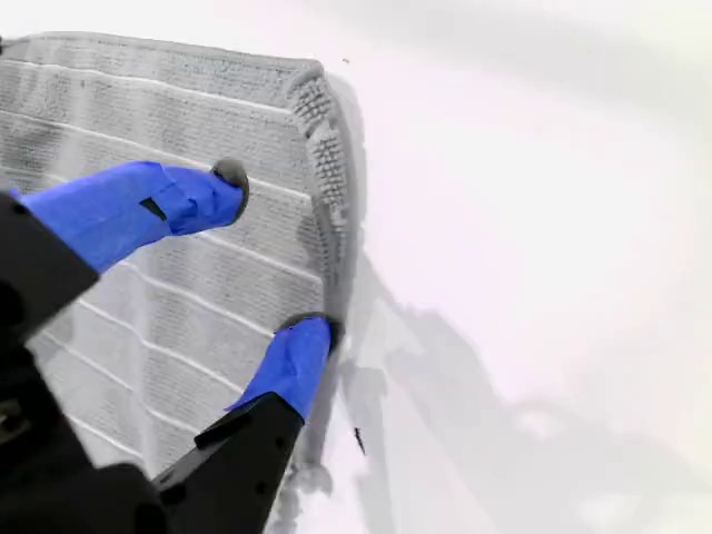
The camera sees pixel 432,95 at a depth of 5.9 inches.
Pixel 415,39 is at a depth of 5.9 inches.
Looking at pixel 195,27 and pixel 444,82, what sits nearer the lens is pixel 444,82.
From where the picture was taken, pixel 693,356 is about 5.0 inches away.
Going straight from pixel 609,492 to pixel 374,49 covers 5.7 inches.
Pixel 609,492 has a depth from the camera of 5.5 inches.
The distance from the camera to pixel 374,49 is 6.2 inches.
